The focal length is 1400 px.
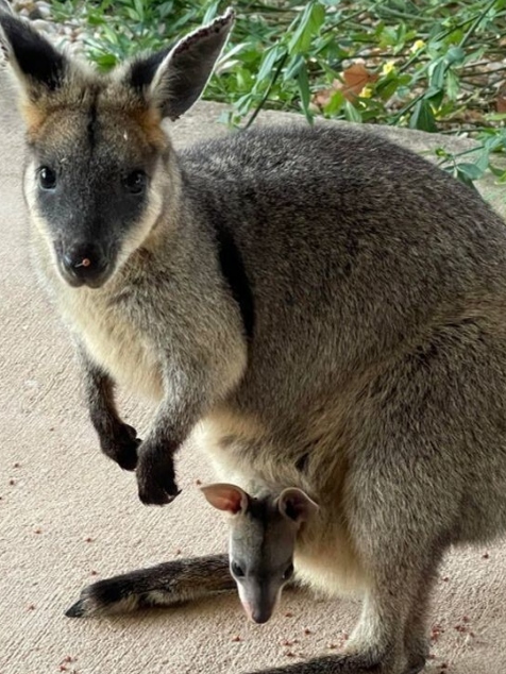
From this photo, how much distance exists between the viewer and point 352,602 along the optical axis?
338cm

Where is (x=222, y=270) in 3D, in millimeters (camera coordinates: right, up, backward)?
(-66, 146, -3071)

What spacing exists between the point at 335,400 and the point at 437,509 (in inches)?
13.3

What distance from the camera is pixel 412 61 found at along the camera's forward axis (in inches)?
222

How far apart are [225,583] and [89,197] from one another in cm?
109

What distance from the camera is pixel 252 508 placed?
3080 millimetres

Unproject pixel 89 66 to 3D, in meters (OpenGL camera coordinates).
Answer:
(-0.35, 0.57, -2.98)

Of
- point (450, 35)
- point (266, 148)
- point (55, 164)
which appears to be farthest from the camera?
point (450, 35)

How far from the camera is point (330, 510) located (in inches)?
123

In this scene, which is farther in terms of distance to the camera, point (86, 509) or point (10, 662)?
point (86, 509)

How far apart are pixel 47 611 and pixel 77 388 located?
107 cm

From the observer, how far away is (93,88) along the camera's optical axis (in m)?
2.89

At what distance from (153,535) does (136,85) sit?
125 centimetres

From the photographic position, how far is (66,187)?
2.76m

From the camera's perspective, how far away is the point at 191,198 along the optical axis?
10.1 feet

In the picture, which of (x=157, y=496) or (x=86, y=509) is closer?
(x=157, y=496)

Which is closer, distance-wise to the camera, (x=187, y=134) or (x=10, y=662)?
(x=10, y=662)

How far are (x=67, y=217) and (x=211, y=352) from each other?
1.51 feet

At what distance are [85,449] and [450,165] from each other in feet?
6.18

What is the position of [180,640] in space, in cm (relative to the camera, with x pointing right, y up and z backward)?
(-17, -70, -321)

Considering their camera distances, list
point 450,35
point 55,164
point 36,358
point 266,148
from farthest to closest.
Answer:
point 450,35 → point 36,358 → point 266,148 → point 55,164

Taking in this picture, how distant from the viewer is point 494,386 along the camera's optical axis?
3.01 m

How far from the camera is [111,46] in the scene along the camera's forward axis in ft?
21.6
